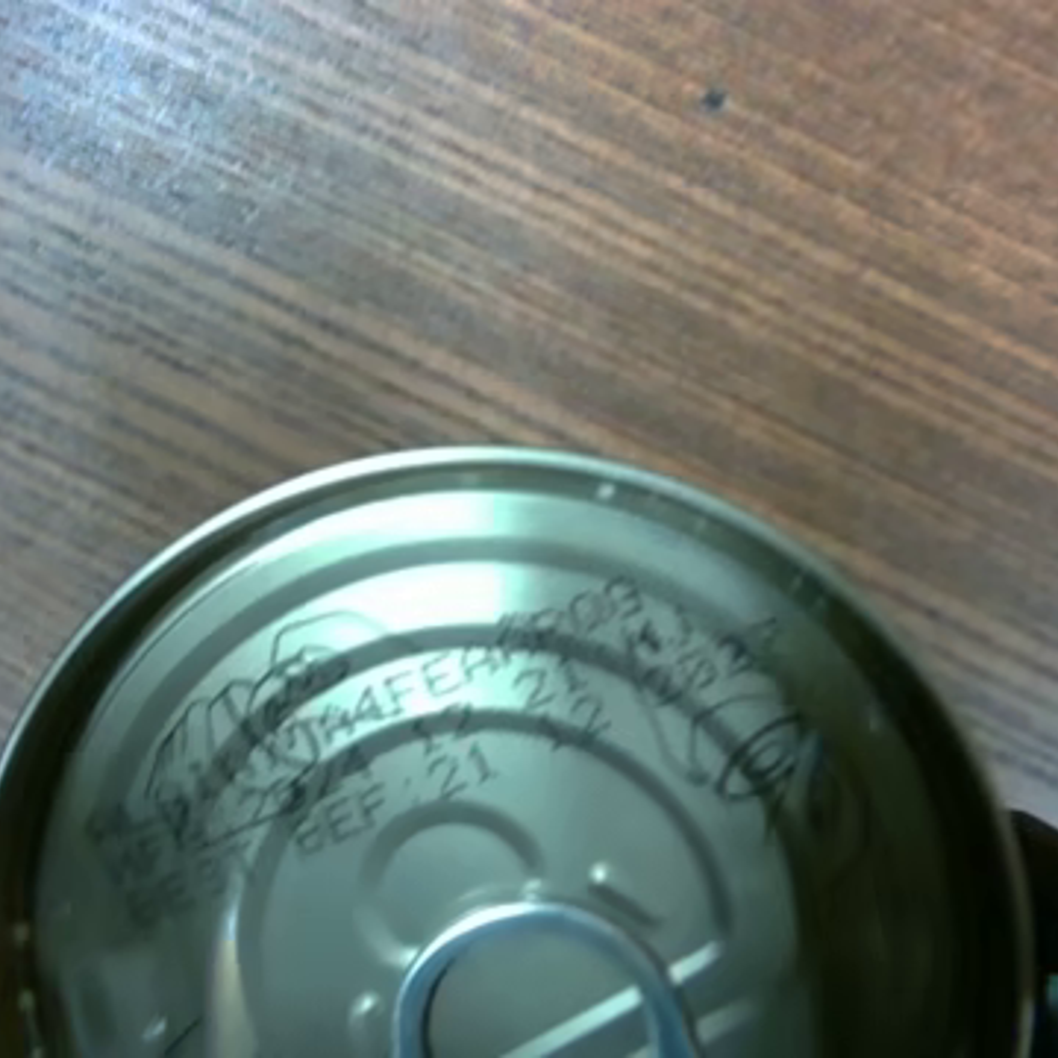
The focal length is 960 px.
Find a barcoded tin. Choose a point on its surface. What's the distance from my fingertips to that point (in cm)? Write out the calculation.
Where the fingertips would meet: at (486, 868), depth ≈ 9.5 cm
Barcoded tin: at (489, 777), depth ≈ 7.5 cm
Forward = object depth - fingertip depth = 7.5 - 9.5 = -2.0 cm
Right of the fingertips ≈ 0.0 cm
Down from the fingertips ≈ -1.4 cm
Straight-line distance = √(forward² + right² + down²) = √((-2.0)² + 0.0² + (-1.4)²) = 2.4 cm
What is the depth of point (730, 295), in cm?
9.8
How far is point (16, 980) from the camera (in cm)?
7.7
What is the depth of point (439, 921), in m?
0.075
